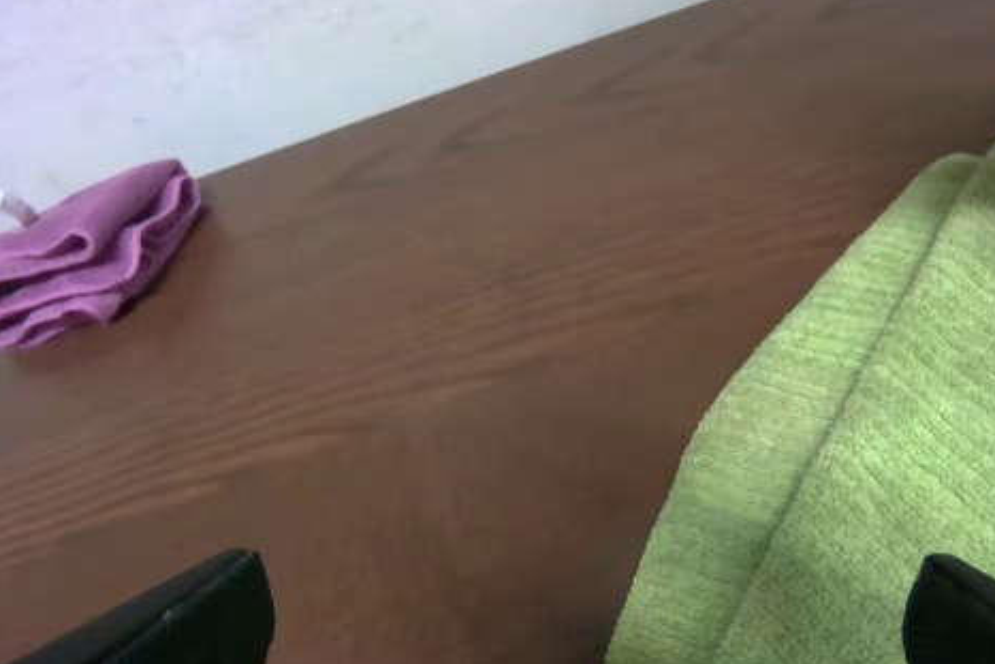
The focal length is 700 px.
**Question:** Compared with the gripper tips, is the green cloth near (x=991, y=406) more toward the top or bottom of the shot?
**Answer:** top

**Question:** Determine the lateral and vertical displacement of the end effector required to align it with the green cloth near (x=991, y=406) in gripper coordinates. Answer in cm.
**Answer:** right by 15.1 centimeters, then down by 6.0 centimeters

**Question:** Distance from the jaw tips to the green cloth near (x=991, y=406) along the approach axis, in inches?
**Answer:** roughly 5.8 inches

